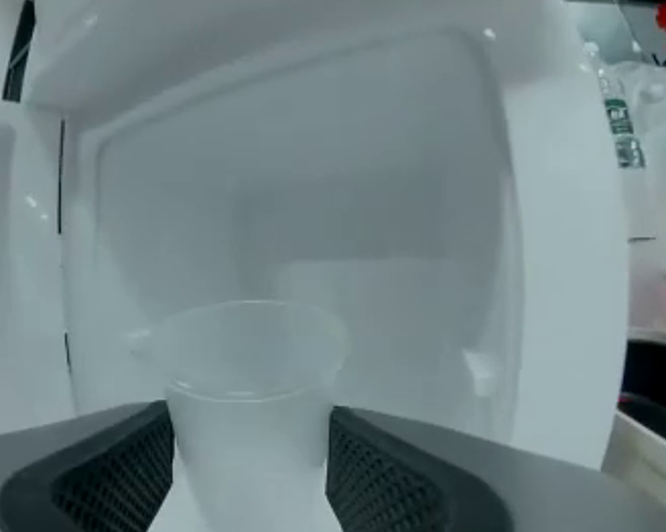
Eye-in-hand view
Question: The point at [61, 112] or the point at [65, 61]: which one is farther away from the camera?
Answer: The point at [61, 112]

Question: is the camera less than 0.2 m away from the point at [159, 65]
Answer: Yes

Question: Tell me the distance from the camera to the point at [118, 258].
Answer: 0.179 m

Question: camera to the point at [59, 366] distance pls
Answer: 0.155 m

Question: Range to the point at [108, 55]?
Answer: 0.115 m

Question: So how far away from us is the point at [153, 112] in this picture?
Answer: 0.154 m

